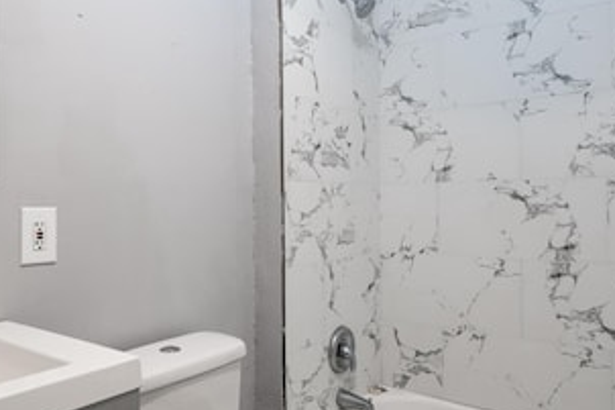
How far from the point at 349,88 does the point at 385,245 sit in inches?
27.0

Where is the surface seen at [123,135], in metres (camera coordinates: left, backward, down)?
(0.52, -1.49, -0.19)

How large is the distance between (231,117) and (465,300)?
116 cm

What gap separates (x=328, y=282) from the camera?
2.06 m

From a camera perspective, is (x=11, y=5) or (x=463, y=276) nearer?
(x=11, y=5)

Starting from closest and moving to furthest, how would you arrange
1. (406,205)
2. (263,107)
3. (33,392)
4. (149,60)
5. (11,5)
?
(33,392), (11,5), (149,60), (263,107), (406,205)

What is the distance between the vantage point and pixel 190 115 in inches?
66.5

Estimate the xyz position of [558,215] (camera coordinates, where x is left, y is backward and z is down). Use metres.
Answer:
(-0.88, -2.00, 0.04)

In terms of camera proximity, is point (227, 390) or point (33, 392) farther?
point (227, 390)

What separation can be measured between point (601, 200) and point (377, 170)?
2.75 ft

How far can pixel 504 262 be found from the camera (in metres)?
2.10

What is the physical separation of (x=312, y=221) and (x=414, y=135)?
0.64 meters

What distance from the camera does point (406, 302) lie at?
2.31 m

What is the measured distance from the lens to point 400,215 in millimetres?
2330

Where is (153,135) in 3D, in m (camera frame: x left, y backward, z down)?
(0.46, -1.58, -0.20)

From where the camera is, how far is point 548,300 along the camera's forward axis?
6.63 ft

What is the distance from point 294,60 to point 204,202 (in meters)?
0.59

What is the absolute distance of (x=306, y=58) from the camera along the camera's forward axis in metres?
1.94

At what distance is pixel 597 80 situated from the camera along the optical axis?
76.1 inches

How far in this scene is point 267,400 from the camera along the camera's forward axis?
1.89 metres

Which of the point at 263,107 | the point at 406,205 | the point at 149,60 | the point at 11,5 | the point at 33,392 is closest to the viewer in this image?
the point at 33,392

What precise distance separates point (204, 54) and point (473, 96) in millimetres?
1064
